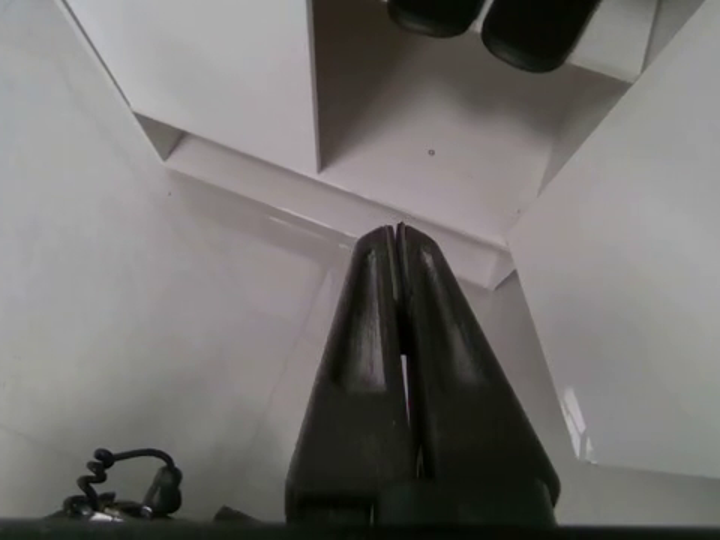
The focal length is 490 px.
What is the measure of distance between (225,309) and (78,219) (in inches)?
12.16

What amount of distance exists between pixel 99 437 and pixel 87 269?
269 mm

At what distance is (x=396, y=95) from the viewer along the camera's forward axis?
0.744m

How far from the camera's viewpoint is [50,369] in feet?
2.420

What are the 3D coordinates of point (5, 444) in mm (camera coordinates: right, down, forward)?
(-518, 255, 702)

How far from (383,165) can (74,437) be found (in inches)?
23.69

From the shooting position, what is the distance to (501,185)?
69.4 centimetres

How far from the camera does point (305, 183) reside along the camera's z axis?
0.825 m

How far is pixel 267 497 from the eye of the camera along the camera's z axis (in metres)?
0.684

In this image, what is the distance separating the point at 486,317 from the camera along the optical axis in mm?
770

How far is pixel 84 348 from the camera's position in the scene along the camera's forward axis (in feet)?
2.456

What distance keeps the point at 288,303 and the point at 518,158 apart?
1.361ft

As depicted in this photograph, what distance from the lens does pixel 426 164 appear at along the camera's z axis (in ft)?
2.321

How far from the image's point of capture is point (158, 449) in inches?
27.80

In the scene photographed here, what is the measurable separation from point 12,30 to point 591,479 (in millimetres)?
1338

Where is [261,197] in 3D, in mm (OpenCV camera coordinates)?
(-168, -125, 828)

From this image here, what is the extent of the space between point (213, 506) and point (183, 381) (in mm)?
183

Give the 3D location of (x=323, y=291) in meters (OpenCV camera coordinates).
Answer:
(-0.061, 0.034, 0.792)
